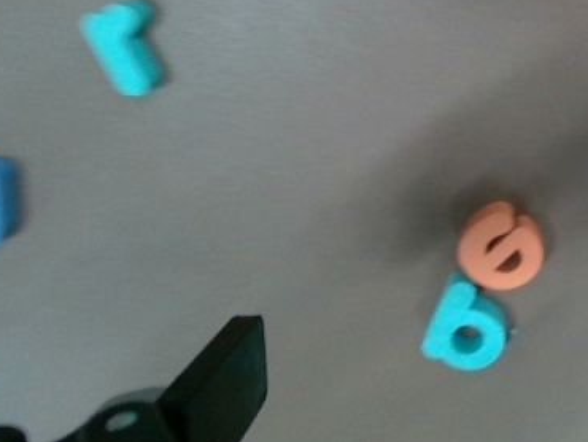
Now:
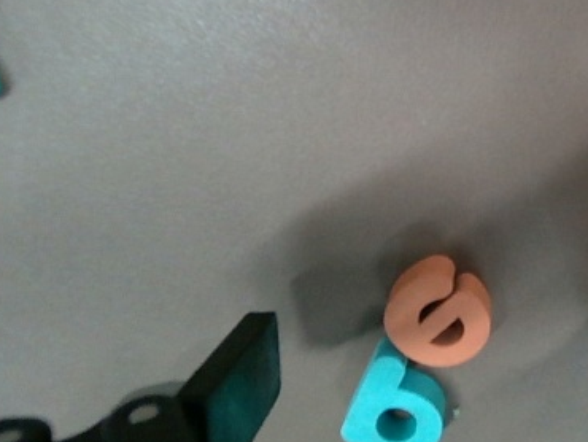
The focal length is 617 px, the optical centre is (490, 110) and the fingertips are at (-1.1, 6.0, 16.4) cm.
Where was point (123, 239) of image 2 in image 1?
[250, 194]
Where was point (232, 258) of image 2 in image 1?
[334, 205]
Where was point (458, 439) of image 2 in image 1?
[518, 351]
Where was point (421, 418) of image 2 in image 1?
[487, 334]
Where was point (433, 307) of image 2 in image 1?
[497, 241]
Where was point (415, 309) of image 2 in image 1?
[482, 243]
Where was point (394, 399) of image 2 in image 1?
[466, 318]
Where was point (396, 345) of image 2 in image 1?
[467, 273]
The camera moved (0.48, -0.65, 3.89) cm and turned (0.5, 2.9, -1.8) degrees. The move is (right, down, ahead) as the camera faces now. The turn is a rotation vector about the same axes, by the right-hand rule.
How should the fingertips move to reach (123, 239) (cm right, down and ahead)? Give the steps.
Match in image 1: (250, 194)
Lens distortion: small
Corrected for the turn = (250, 194) rotated by (-0.5, -2.9, 1.8) degrees = (210, 193)
Disparity in x = 210 - 123 = 87 px
Pixels from centre = 210 - 490 = -280 px
Depth = (focal length × move right - pixels from centre × move ahead) / disparity = (617 × 0.48 - (-280) × 3.89) / 87 = (296.16 - (-1089.2)) / 87 = 1385.36 / 87 = 15.9 cm
Right of the camera = (x - centre x) × depth / focal length = (123 - 490) × 15.9 / 617 = -9.5 cm
Down from the camera = (y - centre y) × depth / focal length = (239 - 110) × 15.9 / 617 = 3.3 cm
Offset = (right, down, depth) - fingertips = (-9.5, 3.3, 15.9) - (-1.1, 6.0, 16.4) = (-8.4, -2.7, -0.5) cm
Is that point where the fingertips would close? no
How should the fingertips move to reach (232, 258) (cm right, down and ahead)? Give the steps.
Match in image 1: (334, 205)
Lens distortion: small
Corrected for the turn = (334, 205) rotated by (-0.5, -2.9, 1.8) degrees = (297, 206)
Disparity in x = 297 - 232 = 65 px
Pixels from centre = 297 - 490 = -193 px
Depth = (focal length × move right - pixels from centre × move ahead) / disparity = (617 × 0.48 - (-193) × 3.89) / 65 = (296.16 - (-750.77)) / 65 = 1046.93 / 65 = 16.1 cm
Right of the camera = (x - centre x) × depth / focal length = (232 - 490) × 16.1 / 617 = -6.7 cm
Down from the camera = (y - centre y) × depth / focal length = (258 - 110) × 16.1 / 617 = 3.9 cm
Offset = (right, down, depth) - fingertips = (-6.7, 3.9, 16.1) - (-1.1, 6.0, 16.4) = (-5.6, -2.1, -0.3) cm
Is that point where the fingertips would close? no
